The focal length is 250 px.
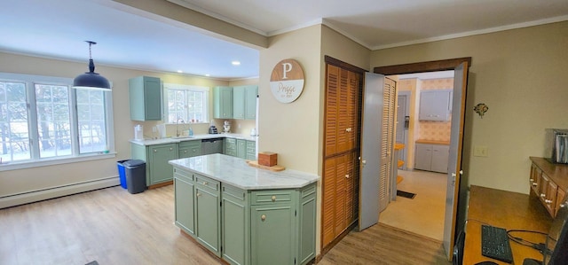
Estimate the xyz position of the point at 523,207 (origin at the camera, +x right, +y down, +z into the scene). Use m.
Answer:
(2.07, 0.65, 2.12)

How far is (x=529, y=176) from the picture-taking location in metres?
2.41

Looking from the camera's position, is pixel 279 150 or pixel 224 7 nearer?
pixel 224 7

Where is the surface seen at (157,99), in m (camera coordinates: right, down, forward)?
(-2.58, -0.67, 5.00)

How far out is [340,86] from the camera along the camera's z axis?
2.73 m

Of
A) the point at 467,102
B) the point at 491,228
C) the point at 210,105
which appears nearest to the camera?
the point at 491,228

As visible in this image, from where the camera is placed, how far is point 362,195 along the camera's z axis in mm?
3141

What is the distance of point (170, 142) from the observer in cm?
498

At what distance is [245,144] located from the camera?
571cm

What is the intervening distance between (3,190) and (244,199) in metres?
4.40

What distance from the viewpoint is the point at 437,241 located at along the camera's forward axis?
297 centimetres

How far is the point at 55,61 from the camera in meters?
4.21

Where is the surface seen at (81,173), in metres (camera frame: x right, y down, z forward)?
(-3.75, 0.76, 4.54)

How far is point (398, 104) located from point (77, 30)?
267 inches

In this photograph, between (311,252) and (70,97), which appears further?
(70,97)

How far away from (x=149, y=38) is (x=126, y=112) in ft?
8.79

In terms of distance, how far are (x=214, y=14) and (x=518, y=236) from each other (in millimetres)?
2886

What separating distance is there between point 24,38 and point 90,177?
261 cm

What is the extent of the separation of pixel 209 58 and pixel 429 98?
5547 millimetres

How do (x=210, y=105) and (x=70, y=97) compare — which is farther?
(x=210, y=105)

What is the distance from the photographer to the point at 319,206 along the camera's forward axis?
8.30 feet

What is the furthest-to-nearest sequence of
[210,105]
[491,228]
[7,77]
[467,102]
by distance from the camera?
[210,105]
[7,77]
[467,102]
[491,228]

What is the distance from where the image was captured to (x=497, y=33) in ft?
8.18
